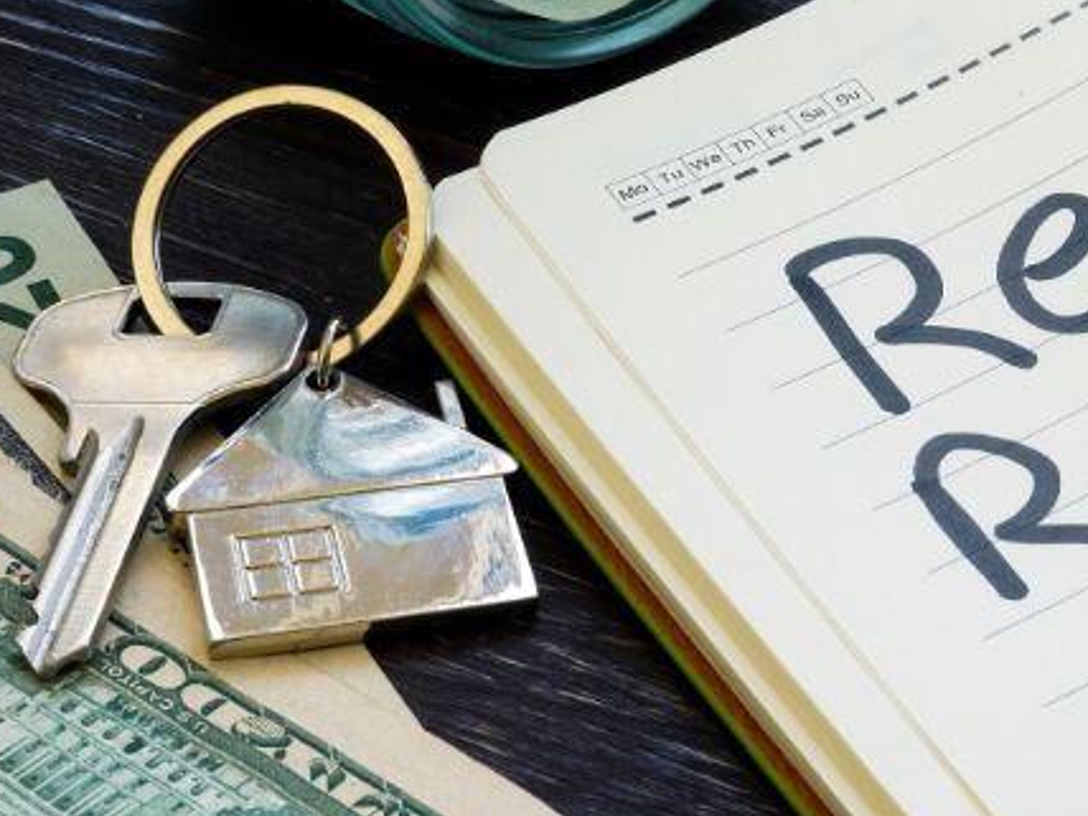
viewer distance to the point at column 723, row 494: 34.8cm
the key ring depth value: 38.0cm
the silver key @ column 133, row 428 observed depth: 35.3cm
camera depth of the house-shaped keychain: 34.8cm
real distance the silver key @ column 133, row 428 to the key ring @ column 285, row 102: 4.6cm
distant one of the point at column 885, row 616, the point at column 303, row 151: The point at column 303, row 151
depth of the point at column 990, row 331: 36.8cm
